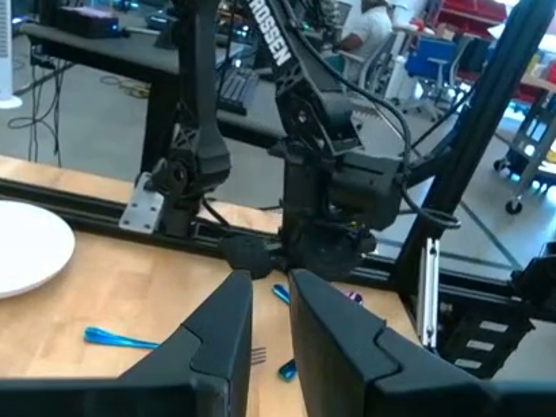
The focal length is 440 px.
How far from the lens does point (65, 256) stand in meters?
0.52

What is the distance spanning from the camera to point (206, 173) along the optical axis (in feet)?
1.88

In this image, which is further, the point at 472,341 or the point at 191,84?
the point at 472,341

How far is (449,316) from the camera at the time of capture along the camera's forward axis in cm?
72.5

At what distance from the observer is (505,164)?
4.00 meters

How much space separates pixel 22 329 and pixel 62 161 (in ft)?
7.41

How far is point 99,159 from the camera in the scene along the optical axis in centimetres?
256.6

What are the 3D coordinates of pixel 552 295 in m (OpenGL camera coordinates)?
(0.424, -0.136, -0.715)

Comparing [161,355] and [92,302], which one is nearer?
[161,355]

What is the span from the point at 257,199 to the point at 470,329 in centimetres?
190.4

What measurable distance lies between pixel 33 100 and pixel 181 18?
10.298 ft

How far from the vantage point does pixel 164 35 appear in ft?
3.96

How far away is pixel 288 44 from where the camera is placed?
0.47 meters

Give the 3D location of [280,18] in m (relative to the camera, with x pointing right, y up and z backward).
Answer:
(0.002, 0.206, -0.479)

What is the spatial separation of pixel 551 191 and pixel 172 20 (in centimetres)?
429.9

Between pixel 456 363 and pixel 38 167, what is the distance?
0.79m

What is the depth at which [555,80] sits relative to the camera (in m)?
3.45

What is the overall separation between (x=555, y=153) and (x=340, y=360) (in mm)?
4267

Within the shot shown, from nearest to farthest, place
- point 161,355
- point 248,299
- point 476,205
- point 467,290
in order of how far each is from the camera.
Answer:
point 161,355
point 248,299
point 467,290
point 476,205

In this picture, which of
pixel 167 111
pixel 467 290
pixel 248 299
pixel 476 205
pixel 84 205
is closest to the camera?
pixel 248 299

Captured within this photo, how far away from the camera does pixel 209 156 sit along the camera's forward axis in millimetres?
574

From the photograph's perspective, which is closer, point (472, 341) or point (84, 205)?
point (84, 205)

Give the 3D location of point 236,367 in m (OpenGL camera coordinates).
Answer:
(-0.006, -0.023, -0.062)
